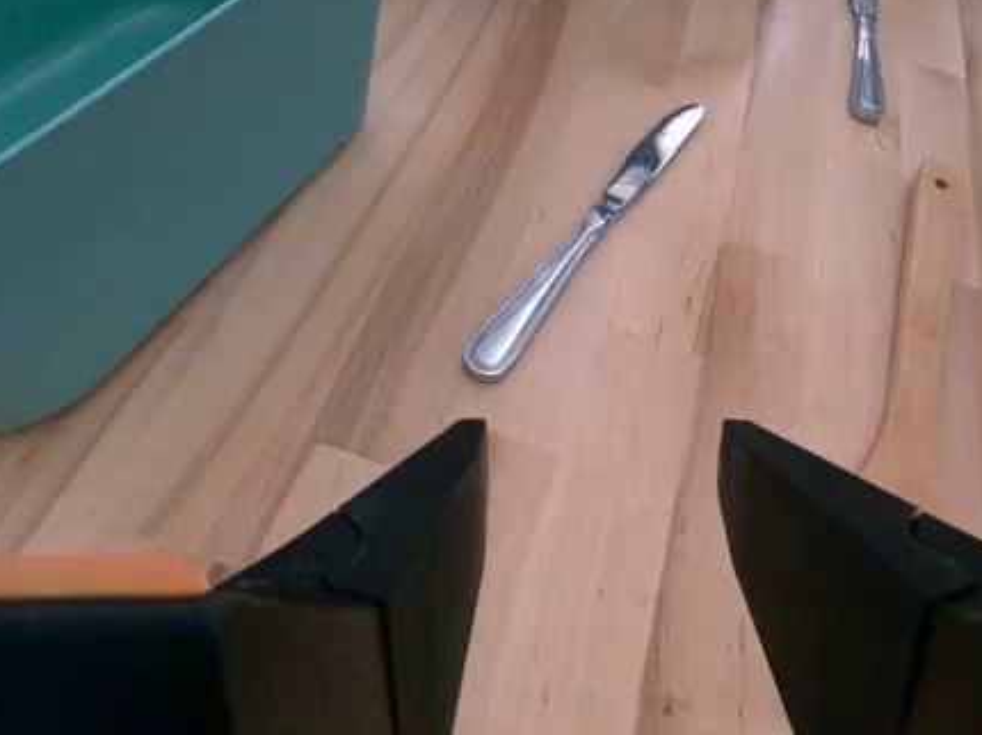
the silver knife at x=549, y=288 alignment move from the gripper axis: Left by 0.3 in, down by 1.4 in.
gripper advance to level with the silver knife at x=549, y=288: 8.2 in.
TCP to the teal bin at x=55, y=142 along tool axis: 3.6 in.
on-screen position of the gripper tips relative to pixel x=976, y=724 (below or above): Above.
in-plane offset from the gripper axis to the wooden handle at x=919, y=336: Right by 6.4 in, down by 2.5 in.
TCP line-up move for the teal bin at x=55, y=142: Left by 5.2 in, up by 1.5 in.
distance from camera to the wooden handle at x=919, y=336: 13.3 in.
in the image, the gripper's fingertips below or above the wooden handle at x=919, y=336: Below.
